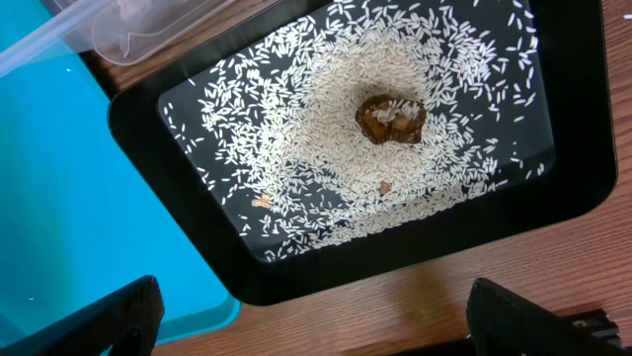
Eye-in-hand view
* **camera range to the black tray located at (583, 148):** 7.9 in
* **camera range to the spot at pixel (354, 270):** 9.8 in
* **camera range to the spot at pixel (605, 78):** 6.3 in
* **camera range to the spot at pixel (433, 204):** 9.7 in
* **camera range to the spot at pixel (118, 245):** 11.6 in
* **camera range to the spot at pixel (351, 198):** 9.9 in
